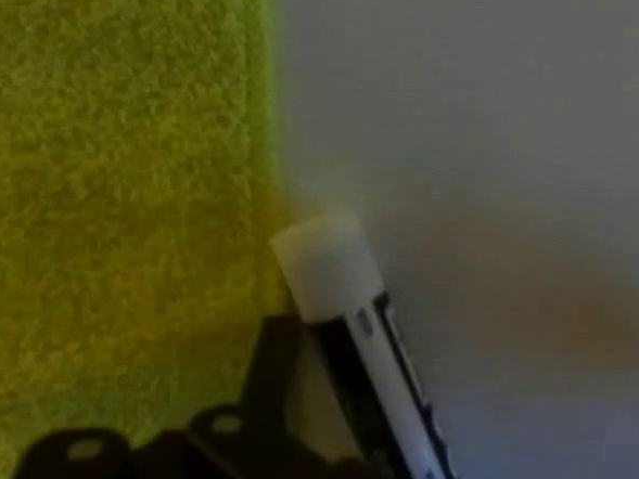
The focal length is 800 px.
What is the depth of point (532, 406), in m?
0.173
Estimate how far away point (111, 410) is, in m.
0.176
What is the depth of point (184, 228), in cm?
16.8
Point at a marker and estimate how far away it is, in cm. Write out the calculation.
Pixel: (331, 269)
Edges: (337, 395), (412, 366)
Size in the image = √((412 - 337)² + (395 - 366)²) = 80 px
True size ≈ 1.7 cm
Distance = focal length × true size / size in the image = 800 × 1.7 / 80 = 17.0 cm
